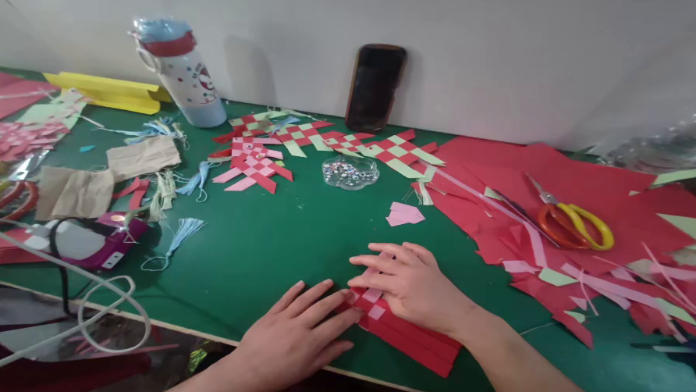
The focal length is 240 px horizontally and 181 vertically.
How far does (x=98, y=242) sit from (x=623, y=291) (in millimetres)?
704

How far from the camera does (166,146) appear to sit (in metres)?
0.46

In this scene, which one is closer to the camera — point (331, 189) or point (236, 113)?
point (331, 189)

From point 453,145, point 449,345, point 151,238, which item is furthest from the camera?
point 453,145

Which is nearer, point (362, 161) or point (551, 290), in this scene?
point (551, 290)

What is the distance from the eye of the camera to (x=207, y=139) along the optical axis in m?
0.48

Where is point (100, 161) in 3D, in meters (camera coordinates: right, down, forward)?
(-0.455, -0.084, 0.423)

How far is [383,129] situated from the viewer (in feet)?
1.77

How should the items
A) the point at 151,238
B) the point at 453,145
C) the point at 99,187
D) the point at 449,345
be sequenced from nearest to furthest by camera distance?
the point at 449,345 → the point at 151,238 → the point at 99,187 → the point at 453,145

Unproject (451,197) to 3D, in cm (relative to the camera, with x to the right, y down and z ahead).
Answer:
(17.0, 0.7, 42.9)

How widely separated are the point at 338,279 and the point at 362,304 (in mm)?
50

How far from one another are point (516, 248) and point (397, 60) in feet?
1.40

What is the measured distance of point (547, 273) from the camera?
346 millimetres

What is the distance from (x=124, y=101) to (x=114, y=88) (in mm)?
34

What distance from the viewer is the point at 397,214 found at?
0.40m

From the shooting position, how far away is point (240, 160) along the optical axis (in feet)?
1.47

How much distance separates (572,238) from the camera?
389mm

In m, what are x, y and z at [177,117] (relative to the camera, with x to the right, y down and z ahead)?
(-0.370, -0.222, 0.530)

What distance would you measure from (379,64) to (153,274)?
1.792 feet

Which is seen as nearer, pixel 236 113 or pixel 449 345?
pixel 449 345

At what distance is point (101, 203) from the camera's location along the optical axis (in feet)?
1.16

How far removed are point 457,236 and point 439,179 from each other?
14.2 centimetres

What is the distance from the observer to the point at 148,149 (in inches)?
17.61
